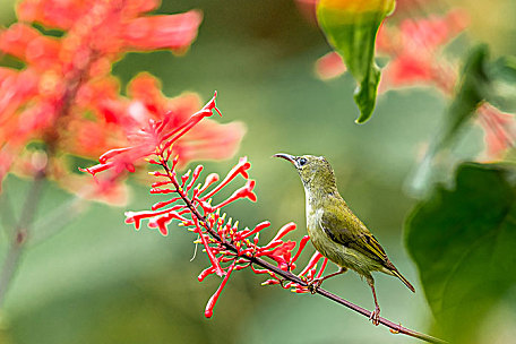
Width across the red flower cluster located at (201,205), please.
4.9 cm.
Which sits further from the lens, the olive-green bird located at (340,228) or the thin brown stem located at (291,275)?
The olive-green bird.
